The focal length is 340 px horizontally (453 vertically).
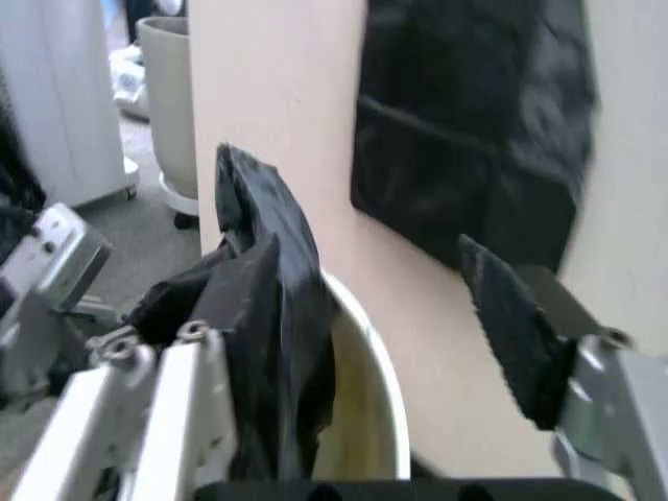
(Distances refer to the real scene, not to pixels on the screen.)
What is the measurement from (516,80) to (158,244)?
1116mm

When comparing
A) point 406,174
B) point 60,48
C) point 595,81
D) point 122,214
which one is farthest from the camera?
point 122,214

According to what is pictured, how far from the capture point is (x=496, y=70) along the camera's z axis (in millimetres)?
385

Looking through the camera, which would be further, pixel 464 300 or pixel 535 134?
pixel 464 300

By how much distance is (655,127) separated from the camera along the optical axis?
0.35m

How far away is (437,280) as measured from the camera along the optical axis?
542mm

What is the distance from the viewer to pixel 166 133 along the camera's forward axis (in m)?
1.10

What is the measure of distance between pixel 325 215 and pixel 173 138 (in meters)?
0.72

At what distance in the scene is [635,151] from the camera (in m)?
0.37

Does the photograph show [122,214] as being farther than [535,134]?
Yes

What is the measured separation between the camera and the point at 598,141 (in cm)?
38.4

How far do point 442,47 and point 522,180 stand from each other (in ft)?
0.51

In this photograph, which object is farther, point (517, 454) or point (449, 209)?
point (517, 454)

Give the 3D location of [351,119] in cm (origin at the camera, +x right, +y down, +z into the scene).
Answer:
(3.3, -15.9, 54.5)

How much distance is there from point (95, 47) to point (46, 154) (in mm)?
290

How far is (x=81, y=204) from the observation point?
3.673ft

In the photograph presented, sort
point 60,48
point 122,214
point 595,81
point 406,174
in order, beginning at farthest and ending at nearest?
point 122,214 → point 60,48 → point 406,174 → point 595,81

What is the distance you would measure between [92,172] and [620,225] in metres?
1.38

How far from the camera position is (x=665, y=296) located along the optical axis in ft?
1.28

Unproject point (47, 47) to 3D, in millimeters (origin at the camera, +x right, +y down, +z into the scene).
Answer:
(-796, -429, 944)

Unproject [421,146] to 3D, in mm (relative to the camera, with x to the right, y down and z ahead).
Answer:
(122, -105, 455)

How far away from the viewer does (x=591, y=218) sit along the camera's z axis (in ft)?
1.34

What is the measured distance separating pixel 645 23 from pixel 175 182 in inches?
47.59
